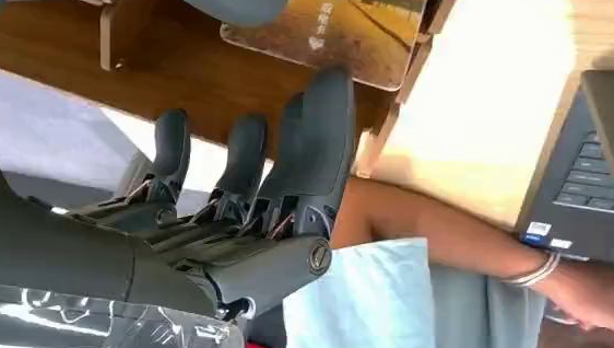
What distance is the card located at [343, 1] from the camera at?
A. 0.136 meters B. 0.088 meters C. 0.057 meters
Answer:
A.
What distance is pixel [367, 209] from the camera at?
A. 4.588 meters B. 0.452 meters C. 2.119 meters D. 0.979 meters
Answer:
B.
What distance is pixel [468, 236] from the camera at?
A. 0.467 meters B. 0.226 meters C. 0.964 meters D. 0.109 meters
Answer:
A.
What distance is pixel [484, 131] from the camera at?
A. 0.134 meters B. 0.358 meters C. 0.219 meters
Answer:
B.
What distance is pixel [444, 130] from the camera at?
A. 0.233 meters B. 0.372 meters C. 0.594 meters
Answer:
B.
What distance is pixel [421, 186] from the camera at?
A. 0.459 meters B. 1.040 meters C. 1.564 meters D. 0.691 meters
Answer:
A.
